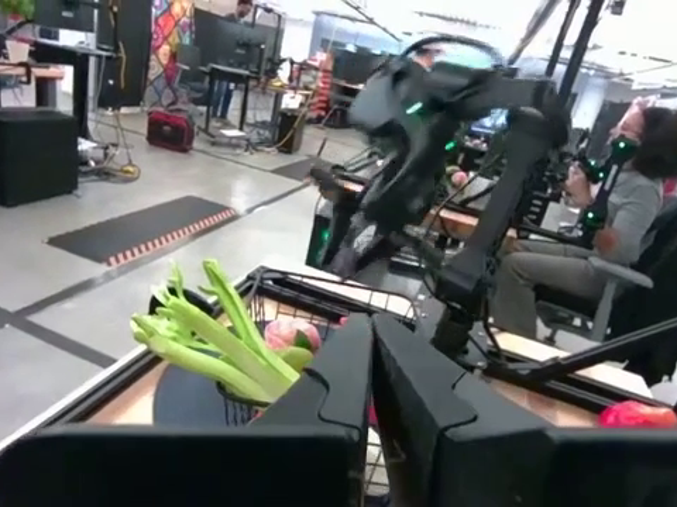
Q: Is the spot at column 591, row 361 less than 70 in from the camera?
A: Yes.
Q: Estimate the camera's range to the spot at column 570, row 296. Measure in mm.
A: 1899 mm.
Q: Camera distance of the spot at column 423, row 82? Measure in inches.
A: 19.8 in.
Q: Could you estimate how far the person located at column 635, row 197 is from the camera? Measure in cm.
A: 166.6 cm.
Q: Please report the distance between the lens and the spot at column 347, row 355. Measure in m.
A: 0.080 m.
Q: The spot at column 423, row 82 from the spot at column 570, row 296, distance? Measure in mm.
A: 1688 mm.
